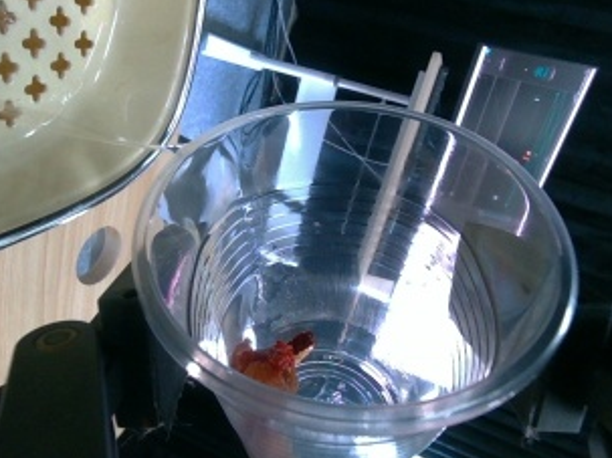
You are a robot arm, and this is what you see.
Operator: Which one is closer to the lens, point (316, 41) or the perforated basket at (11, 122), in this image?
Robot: The perforated basket at (11, 122)
